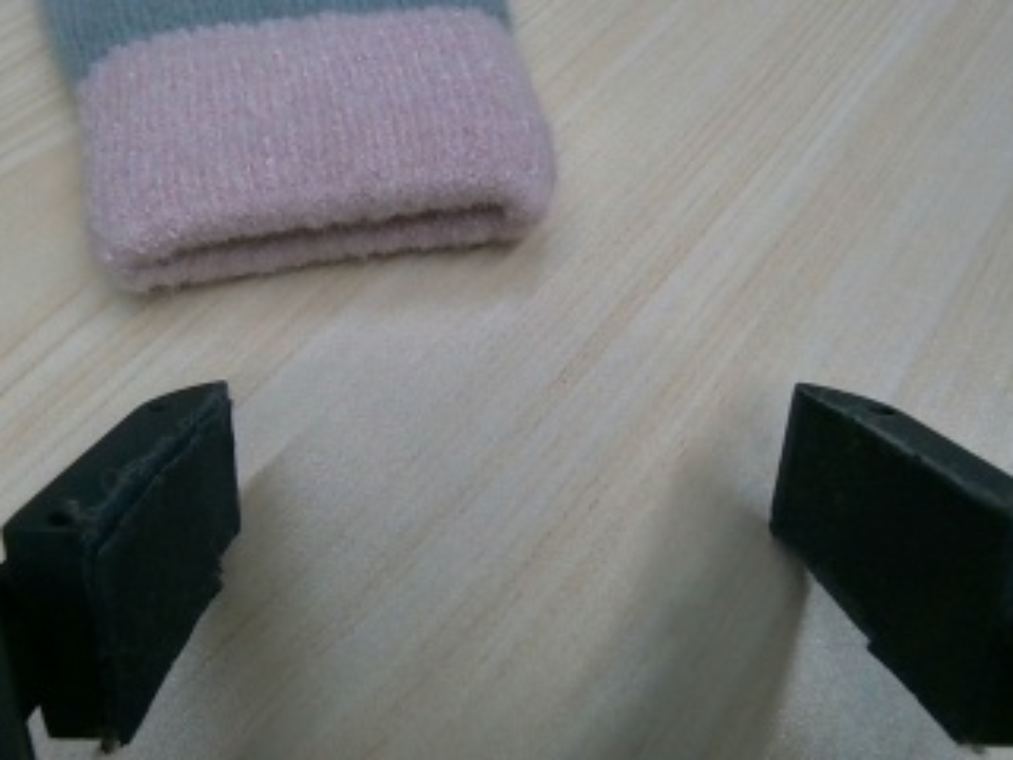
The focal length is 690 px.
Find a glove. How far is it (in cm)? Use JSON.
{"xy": [318, 131], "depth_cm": 11.6}
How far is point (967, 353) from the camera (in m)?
0.12
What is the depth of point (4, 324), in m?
0.12
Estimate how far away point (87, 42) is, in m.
0.14
